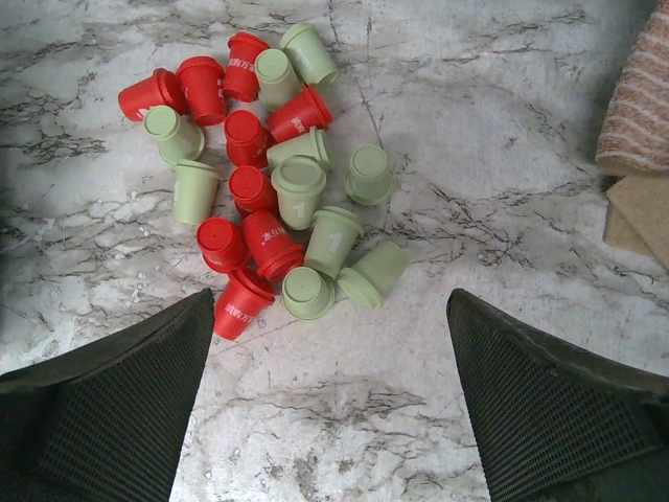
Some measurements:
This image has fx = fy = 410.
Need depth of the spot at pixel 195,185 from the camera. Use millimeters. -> About 285 millimeters.
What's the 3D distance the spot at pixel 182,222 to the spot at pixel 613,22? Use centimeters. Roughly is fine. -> About 38 centimeters.
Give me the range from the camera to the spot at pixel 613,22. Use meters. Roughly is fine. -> About 0.33 meters.
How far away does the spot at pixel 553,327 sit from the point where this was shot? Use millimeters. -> About 287 millimeters.
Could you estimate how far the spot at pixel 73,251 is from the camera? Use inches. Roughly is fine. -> About 12 inches.
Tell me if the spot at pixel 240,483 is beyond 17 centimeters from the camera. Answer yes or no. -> Yes.
